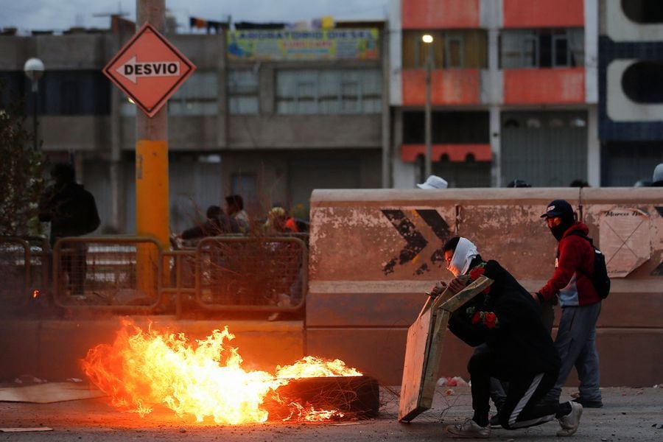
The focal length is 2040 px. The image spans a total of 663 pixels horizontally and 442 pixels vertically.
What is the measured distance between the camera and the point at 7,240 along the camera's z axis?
1925 centimetres

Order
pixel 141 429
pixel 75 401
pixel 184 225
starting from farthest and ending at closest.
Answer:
pixel 184 225 > pixel 75 401 > pixel 141 429

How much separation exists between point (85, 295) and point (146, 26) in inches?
112

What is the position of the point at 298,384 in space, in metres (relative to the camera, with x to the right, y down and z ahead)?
(-0.24, 1.21, 15.09)

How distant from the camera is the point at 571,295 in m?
16.2

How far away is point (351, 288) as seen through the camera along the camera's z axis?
18.8m

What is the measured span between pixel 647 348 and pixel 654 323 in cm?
24

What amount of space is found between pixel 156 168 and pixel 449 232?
12.2 feet

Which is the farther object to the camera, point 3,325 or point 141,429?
point 3,325

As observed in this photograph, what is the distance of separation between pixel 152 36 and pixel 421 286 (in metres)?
4.02

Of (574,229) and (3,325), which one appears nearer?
(574,229)

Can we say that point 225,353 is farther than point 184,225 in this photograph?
No

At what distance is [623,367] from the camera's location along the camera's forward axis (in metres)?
18.5

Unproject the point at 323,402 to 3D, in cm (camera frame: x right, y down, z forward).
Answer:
(-6, 135, 1514)

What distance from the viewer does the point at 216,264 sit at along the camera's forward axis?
19.3m

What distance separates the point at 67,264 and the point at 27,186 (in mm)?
861

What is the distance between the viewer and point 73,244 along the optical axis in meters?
19.5

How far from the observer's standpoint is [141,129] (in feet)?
68.3

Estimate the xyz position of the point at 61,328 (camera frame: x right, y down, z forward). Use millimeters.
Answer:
(-2553, 1014, 19297)

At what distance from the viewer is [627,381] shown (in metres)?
18.5

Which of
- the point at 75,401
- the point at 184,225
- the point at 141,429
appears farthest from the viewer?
the point at 184,225

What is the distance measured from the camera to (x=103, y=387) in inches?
696

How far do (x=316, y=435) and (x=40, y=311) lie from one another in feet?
21.3
